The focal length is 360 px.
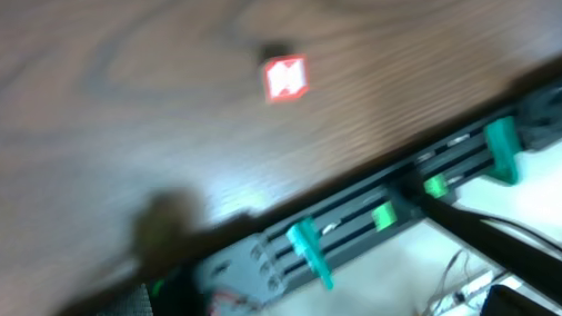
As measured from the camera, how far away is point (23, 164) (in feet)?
0.983

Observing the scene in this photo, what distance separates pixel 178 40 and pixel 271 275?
217mm

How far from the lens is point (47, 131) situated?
298 mm

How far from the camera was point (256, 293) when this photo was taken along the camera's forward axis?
325mm

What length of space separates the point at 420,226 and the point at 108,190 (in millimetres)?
314

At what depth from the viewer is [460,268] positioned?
16.25 inches

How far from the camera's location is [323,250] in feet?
1.135

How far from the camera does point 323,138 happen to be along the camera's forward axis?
0.348 metres

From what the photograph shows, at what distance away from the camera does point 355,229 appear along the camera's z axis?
35.0 centimetres

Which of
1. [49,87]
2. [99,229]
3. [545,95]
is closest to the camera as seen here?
[49,87]

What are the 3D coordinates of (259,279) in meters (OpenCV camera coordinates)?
(-0.019, 0.110, 0.325)

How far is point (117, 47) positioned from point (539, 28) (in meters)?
0.420

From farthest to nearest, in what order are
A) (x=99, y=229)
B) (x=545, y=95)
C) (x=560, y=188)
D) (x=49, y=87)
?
(x=560, y=188) → (x=545, y=95) → (x=99, y=229) → (x=49, y=87)

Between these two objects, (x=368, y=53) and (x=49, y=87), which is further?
(x=368, y=53)

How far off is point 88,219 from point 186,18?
7.35 inches

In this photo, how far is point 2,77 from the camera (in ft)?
0.937

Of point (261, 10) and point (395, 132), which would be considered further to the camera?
point (395, 132)

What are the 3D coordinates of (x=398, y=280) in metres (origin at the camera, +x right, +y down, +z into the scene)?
(0.135, 0.141, 0.399)

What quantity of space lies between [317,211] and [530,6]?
0.315 metres

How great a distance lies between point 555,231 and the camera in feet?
1.441

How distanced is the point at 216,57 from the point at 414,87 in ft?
0.639

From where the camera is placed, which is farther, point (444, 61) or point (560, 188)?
point (560, 188)

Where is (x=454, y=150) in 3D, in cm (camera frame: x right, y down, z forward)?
(18.1, -0.8, 36.2)
